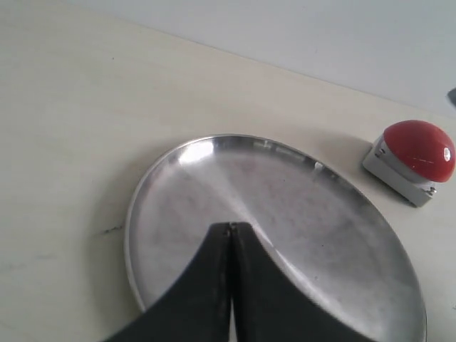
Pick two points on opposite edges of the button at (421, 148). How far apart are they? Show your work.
Real size: about 8.5 cm
Edges: (392, 187), (437, 127)
Size in the image = sqrt((437 - 392)^2 + (187 - 127)^2) = 75 px
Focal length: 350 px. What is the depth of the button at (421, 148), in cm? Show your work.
Distance from the camera = focal length * real size / size in the image = 350 * 8.5 / 75 = 39.7 cm
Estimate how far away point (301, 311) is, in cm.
6.8
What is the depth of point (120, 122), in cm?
35.8
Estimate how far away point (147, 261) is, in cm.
25.5
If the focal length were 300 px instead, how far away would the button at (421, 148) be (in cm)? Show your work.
Distance from the camera = focal length * real size / size in the image = 300 * 8.5 / 75 = 34.0 cm
